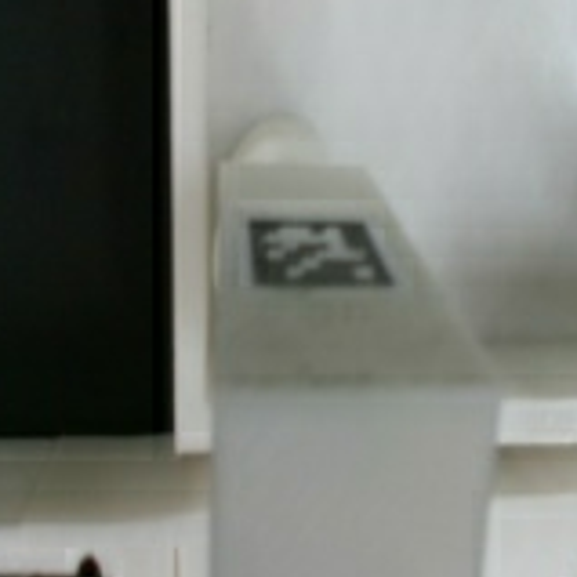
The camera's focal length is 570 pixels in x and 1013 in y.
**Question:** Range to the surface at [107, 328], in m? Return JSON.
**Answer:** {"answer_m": 0.160}

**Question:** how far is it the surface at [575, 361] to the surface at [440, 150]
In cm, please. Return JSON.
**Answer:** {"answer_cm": 5.1}

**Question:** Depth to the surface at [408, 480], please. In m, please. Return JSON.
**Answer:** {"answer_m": 0.067}

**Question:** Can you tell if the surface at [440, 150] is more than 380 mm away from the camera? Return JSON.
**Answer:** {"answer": false}

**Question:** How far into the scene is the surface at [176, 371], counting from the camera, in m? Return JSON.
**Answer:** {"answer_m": 0.135}

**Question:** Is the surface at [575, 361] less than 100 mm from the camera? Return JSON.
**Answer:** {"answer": false}

